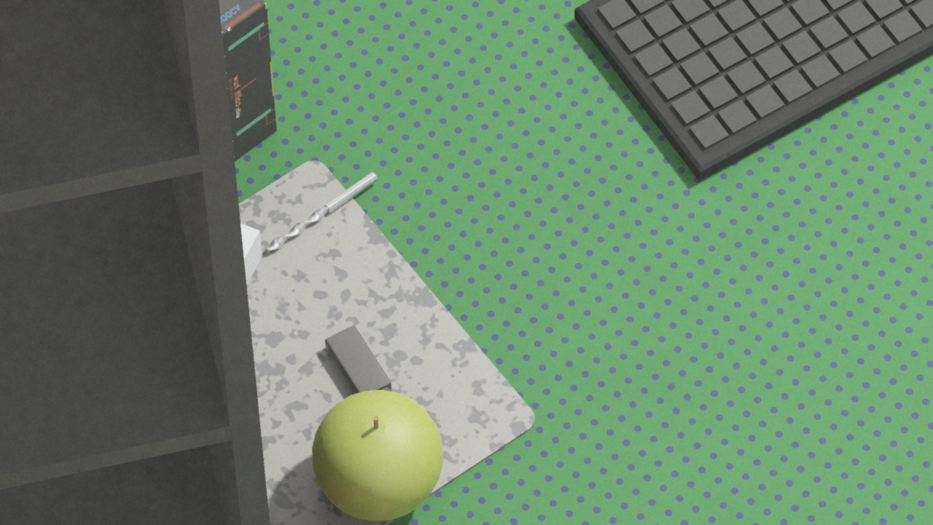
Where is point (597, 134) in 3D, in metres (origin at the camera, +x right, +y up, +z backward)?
(0.074, 0.073, -2.347)

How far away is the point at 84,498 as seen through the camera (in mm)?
2213

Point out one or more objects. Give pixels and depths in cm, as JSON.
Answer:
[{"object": "plug", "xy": [357, 362], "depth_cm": 225.9}]

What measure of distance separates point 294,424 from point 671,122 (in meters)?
0.280

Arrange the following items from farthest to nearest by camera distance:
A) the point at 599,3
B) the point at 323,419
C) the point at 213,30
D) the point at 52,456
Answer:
the point at 599,3, the point at 323,419, the point at 52,456, the point at 213,30

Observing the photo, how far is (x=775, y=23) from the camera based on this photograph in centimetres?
236.4

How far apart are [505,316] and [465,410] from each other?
2.53 inches

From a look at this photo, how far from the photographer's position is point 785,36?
2.360 metres

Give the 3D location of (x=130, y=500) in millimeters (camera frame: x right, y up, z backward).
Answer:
(-180, -127, -2212)

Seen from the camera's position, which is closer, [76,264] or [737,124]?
[76,264]

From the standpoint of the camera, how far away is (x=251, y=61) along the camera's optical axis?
7.443 feet

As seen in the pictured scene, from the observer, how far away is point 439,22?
238.5 centimetres

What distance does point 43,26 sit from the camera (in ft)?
5.825

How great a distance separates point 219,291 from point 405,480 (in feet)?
1.167

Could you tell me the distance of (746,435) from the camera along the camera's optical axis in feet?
7.382

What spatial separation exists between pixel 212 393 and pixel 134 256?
0.280 ft

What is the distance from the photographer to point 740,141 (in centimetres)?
232.7

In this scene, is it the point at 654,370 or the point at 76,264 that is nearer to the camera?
the point at 76,264
